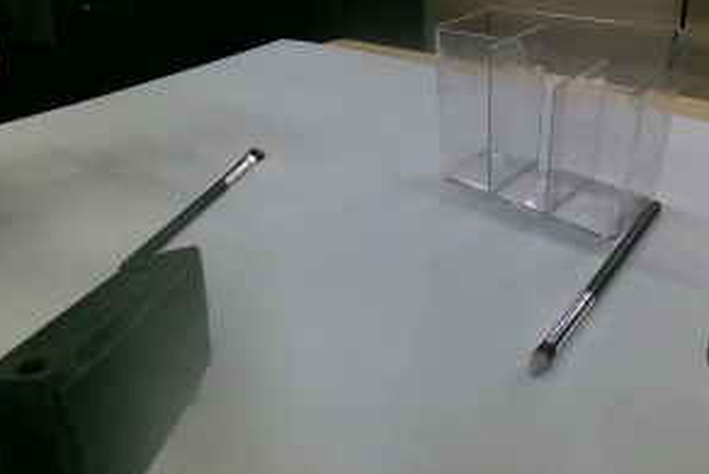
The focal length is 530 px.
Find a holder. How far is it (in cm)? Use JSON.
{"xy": [559, 83], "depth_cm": 26.3}
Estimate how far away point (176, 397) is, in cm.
7.8
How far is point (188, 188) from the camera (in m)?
0.379
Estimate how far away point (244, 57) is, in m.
0.662
